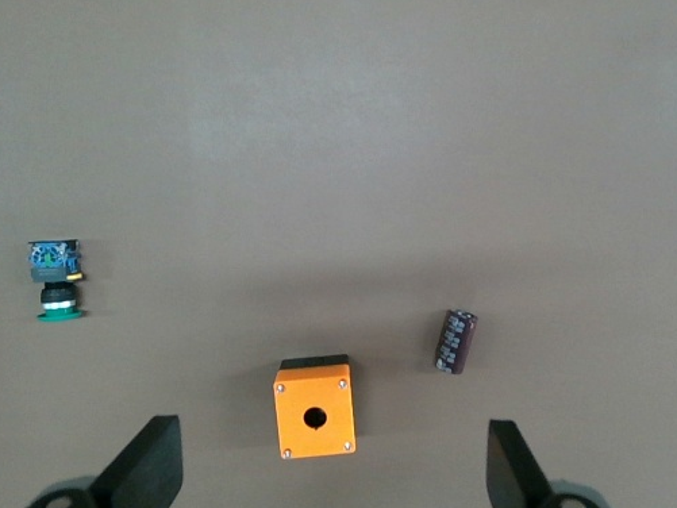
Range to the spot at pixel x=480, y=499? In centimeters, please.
Roughly 58.5 centimeters
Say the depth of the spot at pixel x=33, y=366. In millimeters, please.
Roughly 556 millimeters
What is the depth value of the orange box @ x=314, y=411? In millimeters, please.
Roughly 517 millimeters
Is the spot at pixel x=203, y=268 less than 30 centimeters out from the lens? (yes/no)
No
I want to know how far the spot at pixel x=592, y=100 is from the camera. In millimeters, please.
Roughly 517 millimeters
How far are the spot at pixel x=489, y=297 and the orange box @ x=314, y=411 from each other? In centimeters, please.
Roughly 21.6 centimeters
